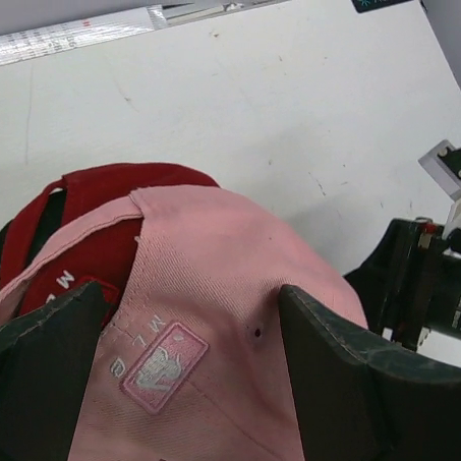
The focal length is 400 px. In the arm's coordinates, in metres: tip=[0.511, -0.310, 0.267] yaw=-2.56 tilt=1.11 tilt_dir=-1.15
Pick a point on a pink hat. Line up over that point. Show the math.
Pink hat: pixel (188, 404)
Where the gripper would land: (188, 293)
Error right in the image: about 0.000 m
Error up in the image: about -0.040 m
Image right, in the arm's axes = (cos(yaw), sin(yaw)) = (cos(-2.56), sin(-2.56)) = (-0.836, -0.549)
Image up, in the arm's axes = (-sin(yaw), cos(yaw)) = (0.549, -0.836)
Move = error right * image right + error up * image up = 0.000 * (-0.836, -0.549) + (-0.040) * (0.549, -0.836) = (-0.022, 0.033) m
Goal = tip + move = (0.511, -0.310) + (-0.022, 0.033) = (0.489, -0.277) m
Length of the move = sqrt((-0.022)^2 + 0.033^2) = 0.040 m
Already lined up (within 0.02 m)? 0.040 >= 0.02, so no
